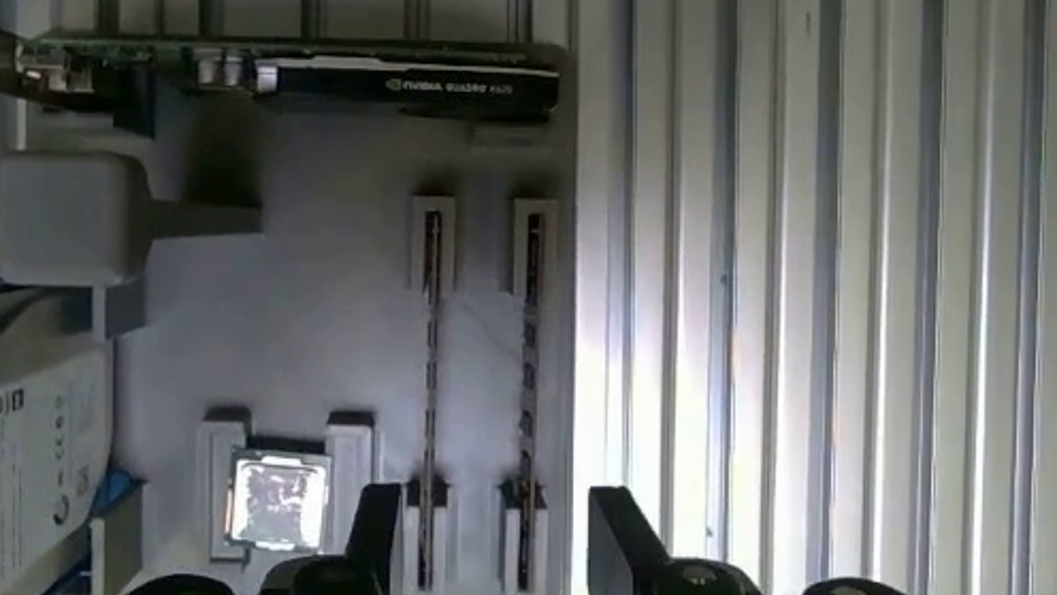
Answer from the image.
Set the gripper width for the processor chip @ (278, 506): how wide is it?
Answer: 3.4cm
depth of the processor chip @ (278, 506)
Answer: 30.8cm
